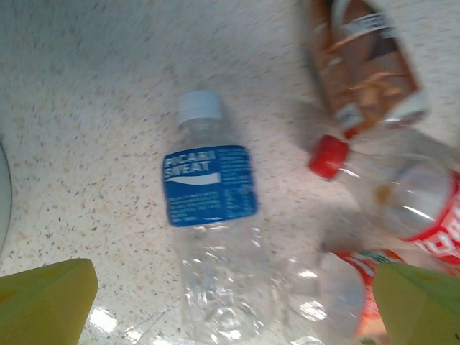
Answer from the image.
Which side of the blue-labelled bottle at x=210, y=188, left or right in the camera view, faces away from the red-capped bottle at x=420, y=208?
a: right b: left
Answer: b
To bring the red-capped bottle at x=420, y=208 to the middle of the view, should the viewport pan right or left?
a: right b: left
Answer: a
